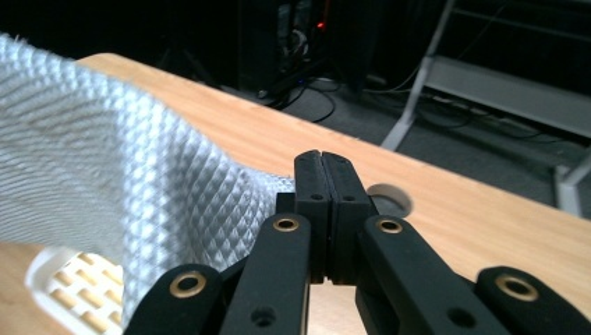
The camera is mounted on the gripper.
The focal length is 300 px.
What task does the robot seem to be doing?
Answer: Picking up or moving a cloth.
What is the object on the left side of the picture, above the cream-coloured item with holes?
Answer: It is a light grey textured cloth.
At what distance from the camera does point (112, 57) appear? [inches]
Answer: 20.7 inches
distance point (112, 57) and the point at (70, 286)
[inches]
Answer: 17.5 inches
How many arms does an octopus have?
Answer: An octopus has eight arms.
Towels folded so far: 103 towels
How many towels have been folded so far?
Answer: 103 towels have been folded so far.
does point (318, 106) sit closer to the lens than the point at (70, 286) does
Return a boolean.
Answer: false
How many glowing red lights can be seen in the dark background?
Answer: There is one glowing red light.
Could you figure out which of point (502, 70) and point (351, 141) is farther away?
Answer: point (502, 70)
